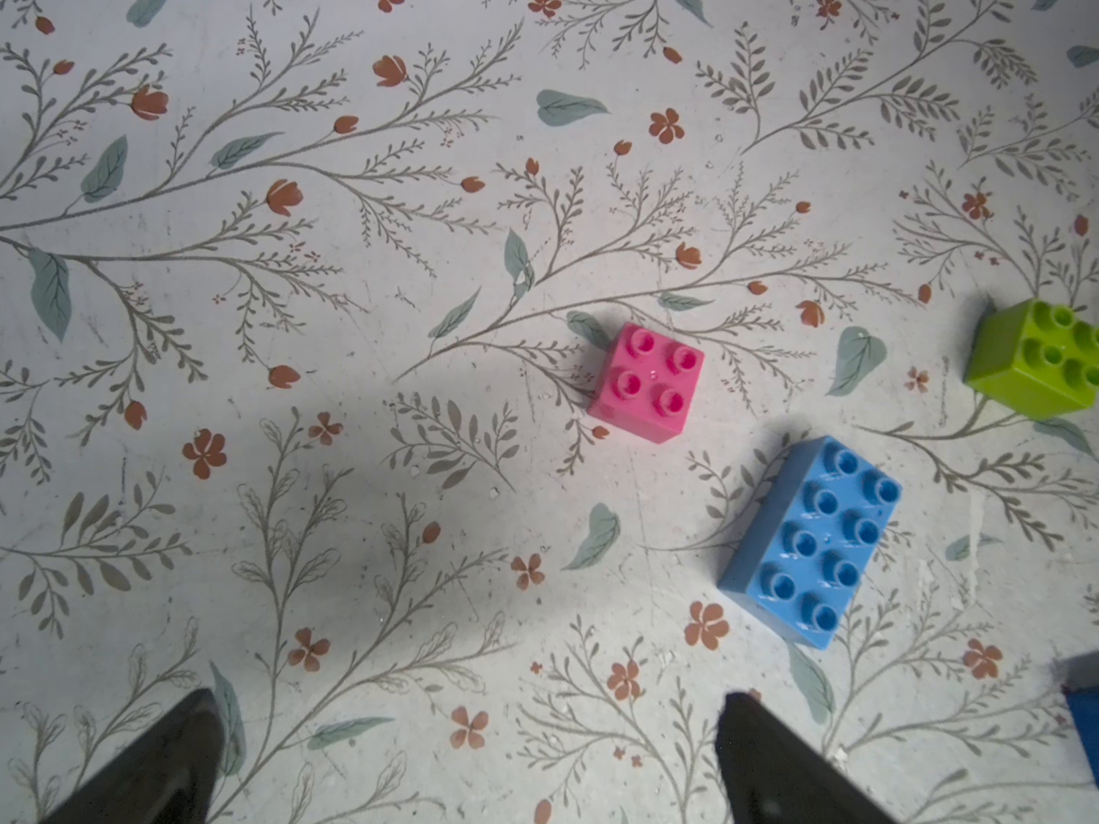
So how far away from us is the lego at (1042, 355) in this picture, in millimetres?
182 millimetres.
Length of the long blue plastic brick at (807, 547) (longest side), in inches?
2.5 inches.
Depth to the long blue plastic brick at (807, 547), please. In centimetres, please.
16.9 centimetres.
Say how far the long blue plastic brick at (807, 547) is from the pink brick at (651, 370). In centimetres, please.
7.7 centimetres.
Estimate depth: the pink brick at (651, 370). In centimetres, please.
18.0 centimetres.
